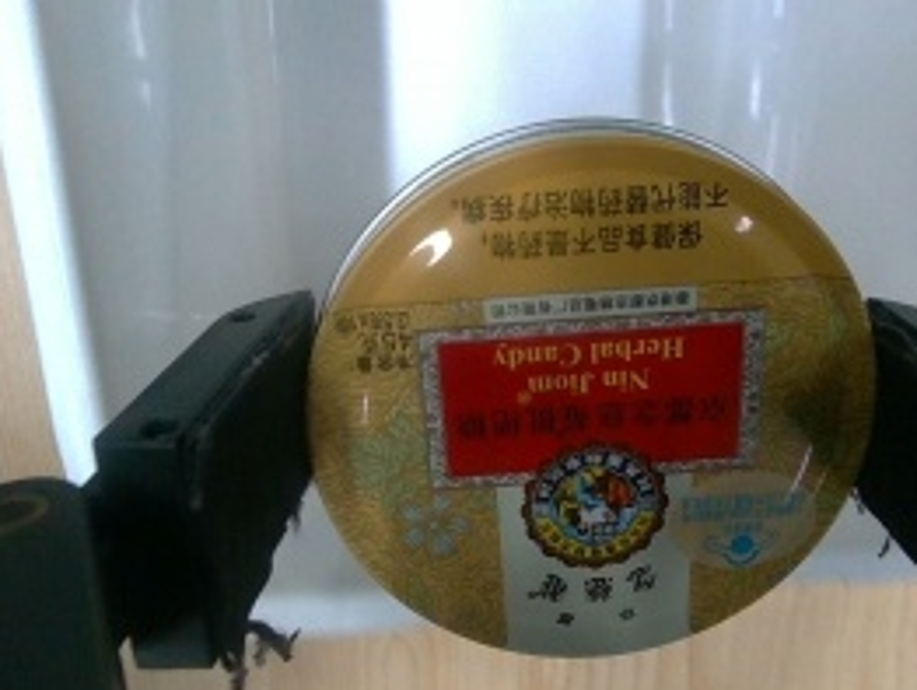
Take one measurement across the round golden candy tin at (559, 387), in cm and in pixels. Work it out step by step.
Actual span: about 6.3 cm
Endpoints: (313, 387), (869, 387)
Span in pixels = 869 - 313 = 556 px
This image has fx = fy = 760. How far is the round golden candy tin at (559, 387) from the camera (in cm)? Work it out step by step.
Depth = focal length * actual span / span in pixels = 760 * 6.3 / 556 = 8.6 cm
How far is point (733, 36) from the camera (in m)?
0.227
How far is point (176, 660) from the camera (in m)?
0.071
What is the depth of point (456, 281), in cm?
8.0
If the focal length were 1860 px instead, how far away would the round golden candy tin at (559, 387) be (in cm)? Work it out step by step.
Depth = focal length * actual span / span in pixels = 1860 * 6.3 / 556 = 21.1 cm
